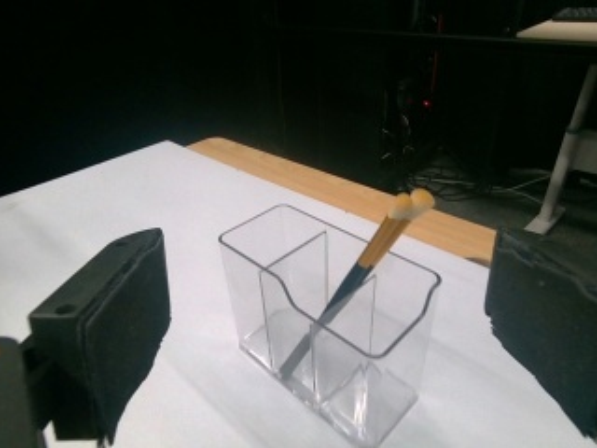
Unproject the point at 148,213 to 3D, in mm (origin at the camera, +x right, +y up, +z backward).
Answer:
(-186, 13, -498)

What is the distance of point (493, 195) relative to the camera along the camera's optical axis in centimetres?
185.1

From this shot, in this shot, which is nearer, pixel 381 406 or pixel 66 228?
pixel 381 406

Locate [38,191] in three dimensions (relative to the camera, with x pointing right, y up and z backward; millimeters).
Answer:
(-364, 46, -556)

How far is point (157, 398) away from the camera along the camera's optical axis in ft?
0.913

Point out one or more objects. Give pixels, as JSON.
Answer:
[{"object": "box", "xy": [329, 318]}]

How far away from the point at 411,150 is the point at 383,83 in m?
0.486

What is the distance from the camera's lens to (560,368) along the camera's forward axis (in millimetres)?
75

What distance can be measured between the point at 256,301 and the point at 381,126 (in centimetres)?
154.8

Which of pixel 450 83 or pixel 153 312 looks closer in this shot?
pixel 153 312

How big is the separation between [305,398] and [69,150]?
904 mm

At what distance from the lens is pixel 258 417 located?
265mm

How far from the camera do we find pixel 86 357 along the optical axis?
0.200 ft

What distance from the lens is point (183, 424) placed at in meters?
0.261

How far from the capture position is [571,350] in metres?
0.072

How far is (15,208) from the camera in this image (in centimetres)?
52.0

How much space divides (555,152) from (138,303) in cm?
193.2
